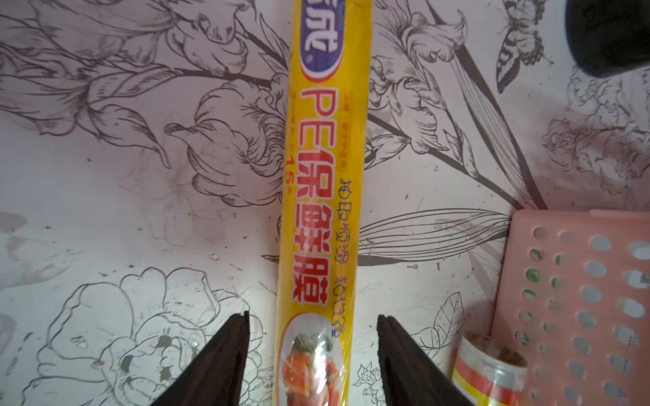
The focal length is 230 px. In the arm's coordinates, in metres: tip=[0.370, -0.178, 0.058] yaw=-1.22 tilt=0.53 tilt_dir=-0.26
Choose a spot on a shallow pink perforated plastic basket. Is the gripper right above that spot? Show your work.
Shallow pink perforated plastic basket: pixel (572, 316)
Where the gripper would land: (314, 327)
Gap right in the picture ≈ 0.172 m
Gap up in the picture ≈ -0.024 m, after correcting for the viewing angle (in raw pixels, the point is above the landing spot)
Picture right, in the arm's axes = (cos(yaw), sin(yaw)) = (cos(-1.22), sin(-1.22)) = (0.344, -0.939)
Picture up, in the arm's axes = (-sin(yaw), cos(yaw)) = (0.939, 0.344)
Move = gap right * picture right + gap up * picture up = 0.172 * (0.344, -0.939) + (-0.024) * (0.939, 0.344) = (0.037, -0.170) m
New position = tip + move = (0.370, -0.178) + (0.037, -0.170) = (0.407, -0.348) m
Distance to move = sqrt(0.037^2 + (-0.170)^2) = 0.174 m
Lined up (within 0.02 m)? 0.174 >= 0.02, so no
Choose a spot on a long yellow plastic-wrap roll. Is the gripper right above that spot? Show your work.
Long yellow plastic-wrap roll: pixel (332, 24)
Where the gripper would land: (314, 327)
Gap right in the picture ≈ 0.007 m
Gap up in the picture ≈ 0.115 m
Picture right, in the arm's axes = (cos(yaw), sin(yaw)) = (cos(-1.22), sin(-1.22)) = (0.344, -0.939)
Picture up, in the arm's axes = (-sin(yaw), cos(yaw)) = (0.939, 0.344)
Move = gap right * picture right + gap up * picture up = 0.007 * (0.344, -0.939) + 0.115 * (0.939, 0.344) = (0.110, 0.033) m
New position = tip + move = (0.370, -0.178) + (0.110, 0.033) = (0.480, -0.145) m
Distance to move = sqrt(0.110^2 + 0.033^2) = 0.115 m
Lined up (within 0.02 m)? 0.115 >= 0.02, so no
